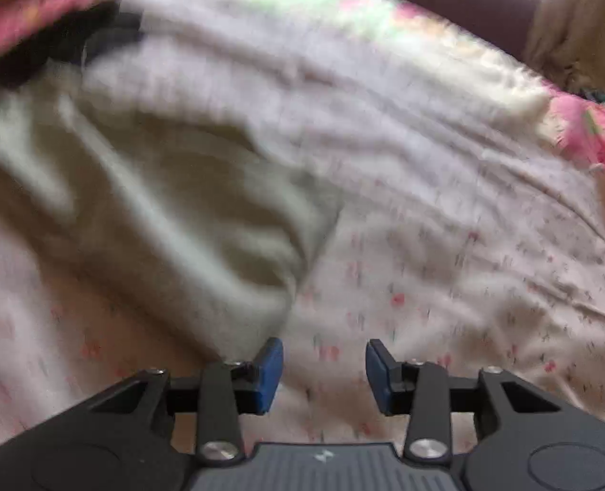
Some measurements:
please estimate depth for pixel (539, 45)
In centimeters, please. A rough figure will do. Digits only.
139
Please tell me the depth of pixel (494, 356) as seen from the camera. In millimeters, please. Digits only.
250
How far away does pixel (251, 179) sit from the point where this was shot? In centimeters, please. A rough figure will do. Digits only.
29
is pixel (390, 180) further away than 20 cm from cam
yes
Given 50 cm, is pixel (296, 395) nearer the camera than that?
yes
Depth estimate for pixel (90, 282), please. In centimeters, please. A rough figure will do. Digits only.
22
